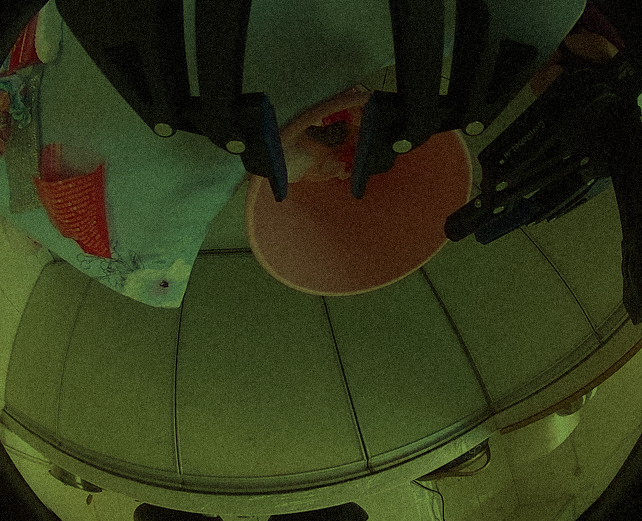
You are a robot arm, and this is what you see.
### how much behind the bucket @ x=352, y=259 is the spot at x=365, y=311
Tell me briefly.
358 mm farther.

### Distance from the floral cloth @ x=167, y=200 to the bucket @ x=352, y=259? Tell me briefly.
228 mm or so.

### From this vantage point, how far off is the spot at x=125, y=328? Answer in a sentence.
I'd estimate 493 mm.

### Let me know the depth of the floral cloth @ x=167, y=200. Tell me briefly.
Somewhere near 170 mm.

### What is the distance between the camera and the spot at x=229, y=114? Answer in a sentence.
The camera is 61 mm from the spot at x=229, y=114.

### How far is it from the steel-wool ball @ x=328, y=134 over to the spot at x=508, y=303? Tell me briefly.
Looks like 558 mm.

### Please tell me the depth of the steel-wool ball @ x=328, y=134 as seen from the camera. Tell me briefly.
325 mm or so.

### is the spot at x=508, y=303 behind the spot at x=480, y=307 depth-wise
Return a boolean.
false

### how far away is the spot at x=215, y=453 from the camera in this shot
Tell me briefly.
About 345 mm.

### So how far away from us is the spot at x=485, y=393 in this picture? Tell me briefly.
Close to 491 mm.

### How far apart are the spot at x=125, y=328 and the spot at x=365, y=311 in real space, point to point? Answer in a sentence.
I get 682 mm.

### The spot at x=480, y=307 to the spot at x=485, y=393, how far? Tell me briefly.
Straight line: 251 mm.

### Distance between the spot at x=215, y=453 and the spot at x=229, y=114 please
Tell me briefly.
Estimated: 557 mm.

